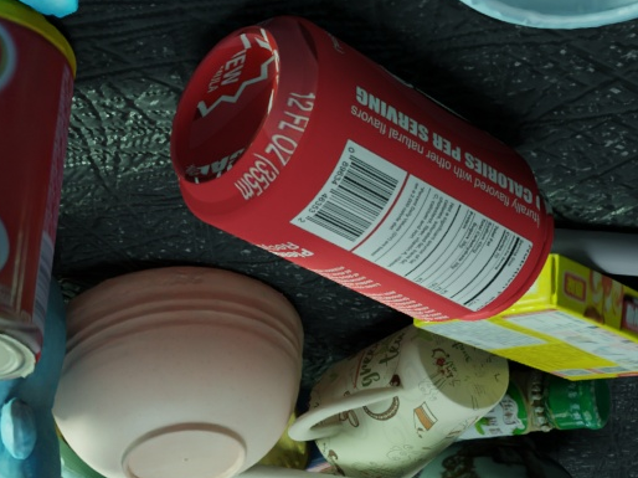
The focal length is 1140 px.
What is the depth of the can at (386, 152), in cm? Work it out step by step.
Edge pixels: (186, 84), (545, 263)
Actual size ≈ 14.8 cm
Size in the image = √((545 - 186)² + (263 - 84)²) = 401 px
Depth = focal length · actual size / size in the image = 1140 · 14.8 / 401 = 42.1 cm
